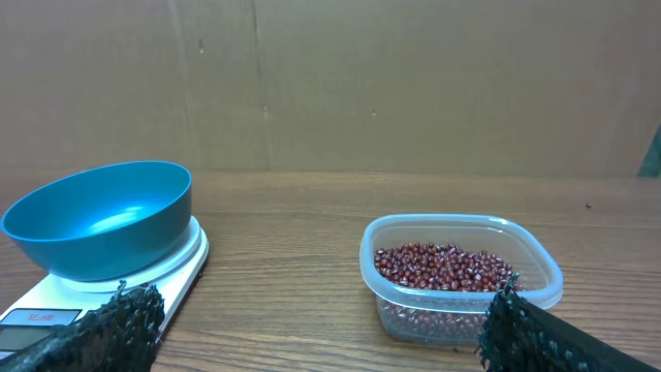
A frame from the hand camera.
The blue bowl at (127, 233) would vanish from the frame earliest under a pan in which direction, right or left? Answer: Right.
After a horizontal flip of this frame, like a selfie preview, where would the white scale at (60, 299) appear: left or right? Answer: Right.
